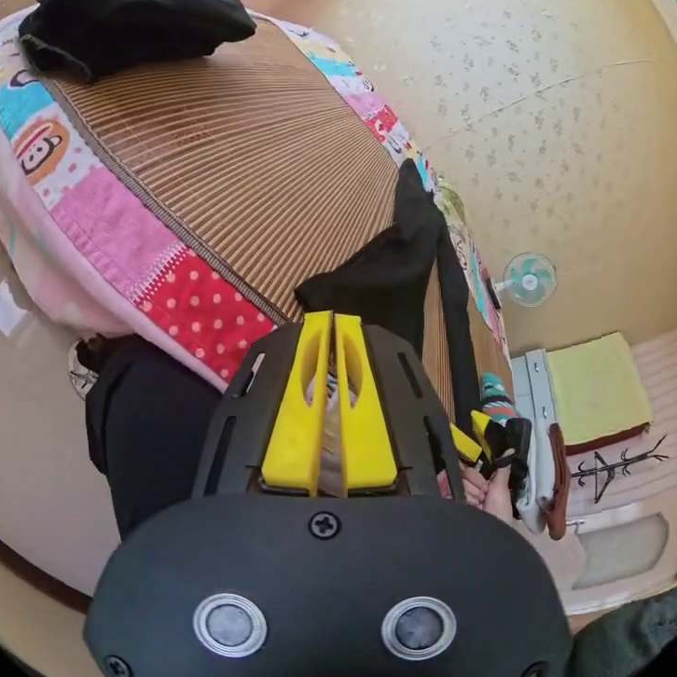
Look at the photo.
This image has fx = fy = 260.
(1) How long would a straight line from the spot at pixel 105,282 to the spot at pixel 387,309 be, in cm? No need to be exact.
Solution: Roughly 44 cm in a straight line.
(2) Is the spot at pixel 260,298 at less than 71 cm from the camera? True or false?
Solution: True
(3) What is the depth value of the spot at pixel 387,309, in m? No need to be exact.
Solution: It's about 0.50 m away.
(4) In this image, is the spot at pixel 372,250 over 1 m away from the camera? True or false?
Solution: False
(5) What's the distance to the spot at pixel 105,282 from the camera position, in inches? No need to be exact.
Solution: Depth: 7 in.
